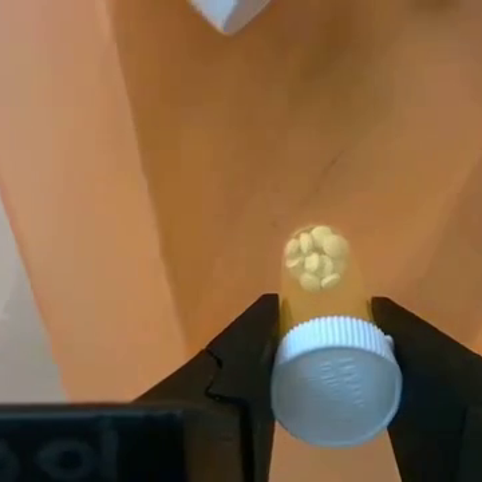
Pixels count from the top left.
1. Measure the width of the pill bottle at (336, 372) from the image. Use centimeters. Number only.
2.1
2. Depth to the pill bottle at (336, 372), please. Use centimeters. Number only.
8.3
